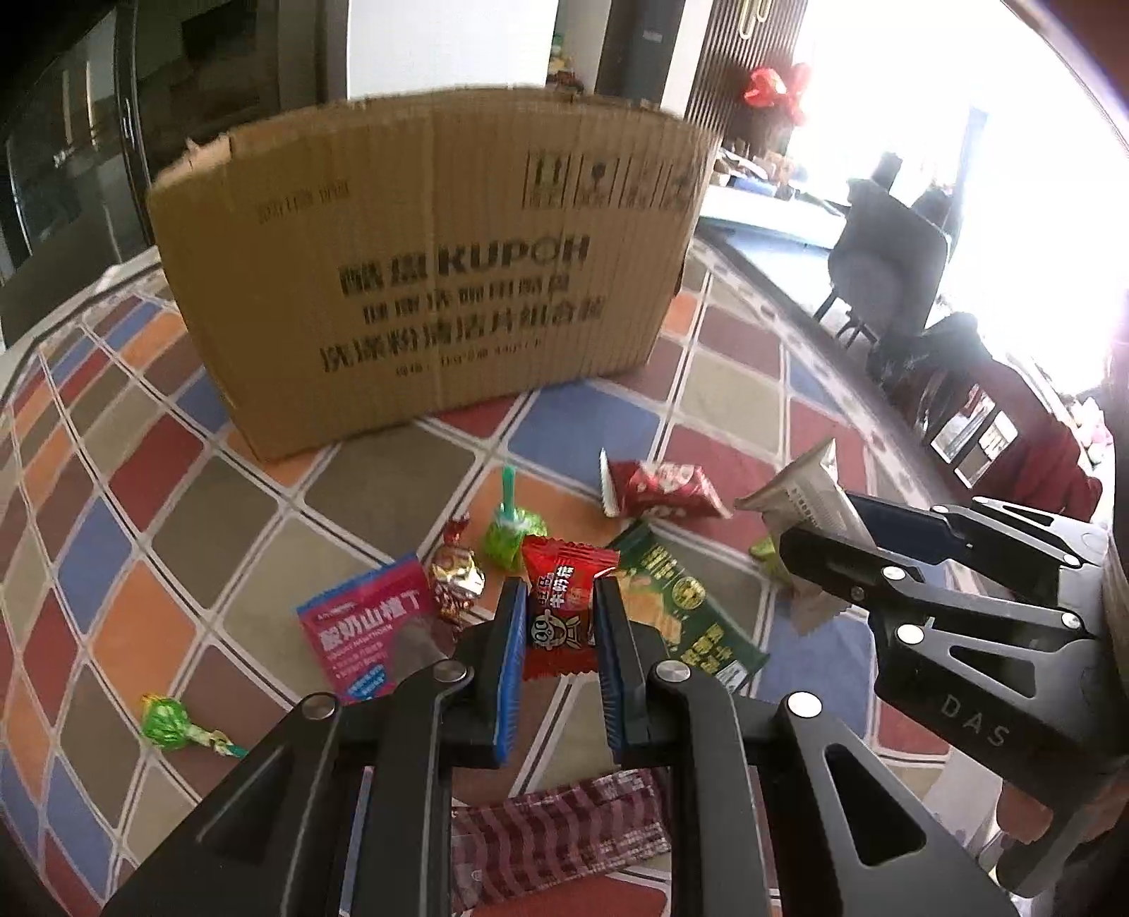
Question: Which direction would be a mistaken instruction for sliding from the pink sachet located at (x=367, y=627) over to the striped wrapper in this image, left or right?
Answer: left

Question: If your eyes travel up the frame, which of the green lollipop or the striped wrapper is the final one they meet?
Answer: the green lollipop

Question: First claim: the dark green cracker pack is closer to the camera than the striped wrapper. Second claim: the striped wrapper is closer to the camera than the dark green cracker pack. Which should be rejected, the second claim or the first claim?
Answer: the first claim

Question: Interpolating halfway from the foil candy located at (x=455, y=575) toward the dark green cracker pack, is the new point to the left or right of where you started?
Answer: right

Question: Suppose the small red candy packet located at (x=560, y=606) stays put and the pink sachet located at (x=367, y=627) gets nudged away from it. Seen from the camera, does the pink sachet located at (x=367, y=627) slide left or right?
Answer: left

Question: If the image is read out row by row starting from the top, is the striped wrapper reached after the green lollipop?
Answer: yes

